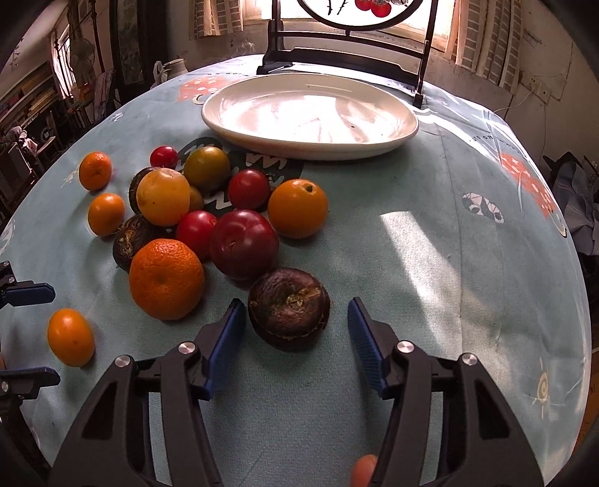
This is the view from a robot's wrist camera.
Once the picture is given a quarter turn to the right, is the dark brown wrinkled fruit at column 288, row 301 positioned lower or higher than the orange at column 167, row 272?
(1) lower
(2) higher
1
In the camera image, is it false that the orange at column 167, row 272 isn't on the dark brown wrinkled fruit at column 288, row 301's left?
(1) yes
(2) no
1
